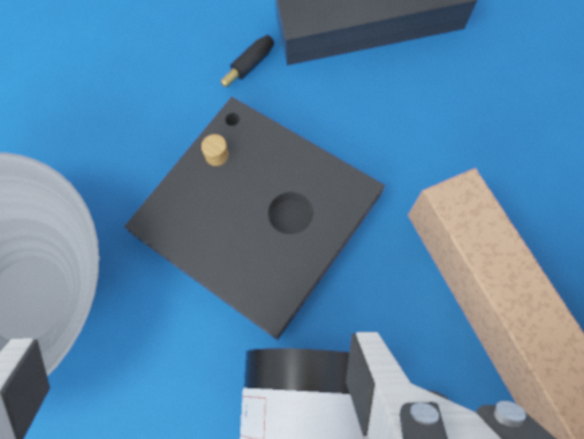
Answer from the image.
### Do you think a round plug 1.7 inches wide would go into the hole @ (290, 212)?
no

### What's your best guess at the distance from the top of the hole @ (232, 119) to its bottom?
0.4 inches

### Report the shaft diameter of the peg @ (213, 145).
0.5 inches

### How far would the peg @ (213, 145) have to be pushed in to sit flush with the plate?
0.4 inches

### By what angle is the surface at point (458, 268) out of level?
90 degrees

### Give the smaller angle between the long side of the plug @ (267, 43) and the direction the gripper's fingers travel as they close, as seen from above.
45 degrees

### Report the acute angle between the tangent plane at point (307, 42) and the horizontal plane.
89 degrees

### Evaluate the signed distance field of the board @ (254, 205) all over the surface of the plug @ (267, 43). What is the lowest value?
0.5 inches

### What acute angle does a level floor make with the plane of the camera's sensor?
21 degrees

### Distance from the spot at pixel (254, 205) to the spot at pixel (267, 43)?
4.0 inches

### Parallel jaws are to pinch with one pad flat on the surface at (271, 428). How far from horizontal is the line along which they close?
60 degrees

